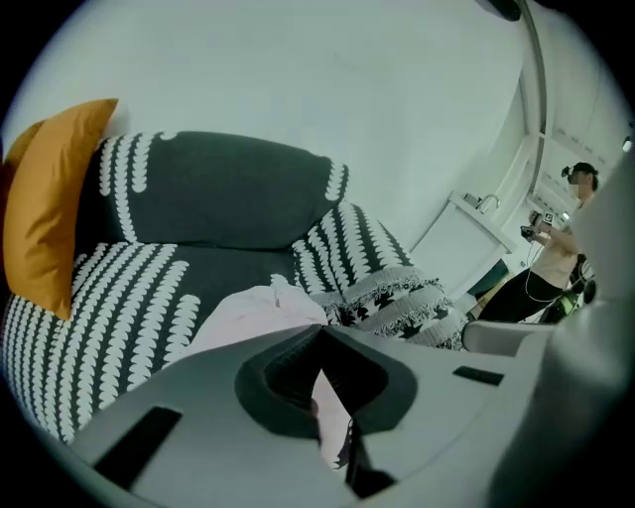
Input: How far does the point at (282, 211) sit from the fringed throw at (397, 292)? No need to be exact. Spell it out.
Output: Thirteen inches
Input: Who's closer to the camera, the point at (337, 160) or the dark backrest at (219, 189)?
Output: The dark backrest at (219, 189)
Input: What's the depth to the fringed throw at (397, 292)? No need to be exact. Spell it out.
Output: Nine inches
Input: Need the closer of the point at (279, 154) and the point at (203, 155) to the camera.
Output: The point at (203, 155)
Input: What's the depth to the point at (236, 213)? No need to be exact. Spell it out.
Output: Fourteen inches
